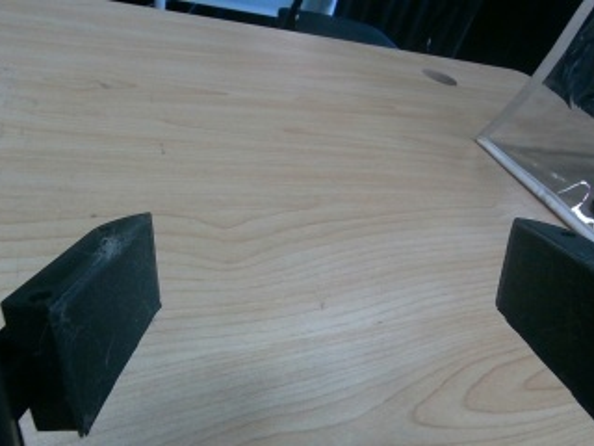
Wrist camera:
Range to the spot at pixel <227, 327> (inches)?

~6.8 in

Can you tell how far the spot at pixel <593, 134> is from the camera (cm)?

~37.5 cm

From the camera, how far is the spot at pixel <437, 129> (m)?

~0.400 m

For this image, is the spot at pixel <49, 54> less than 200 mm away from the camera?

No

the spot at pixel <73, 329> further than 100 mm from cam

No

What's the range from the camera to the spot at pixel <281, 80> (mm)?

~391 mm

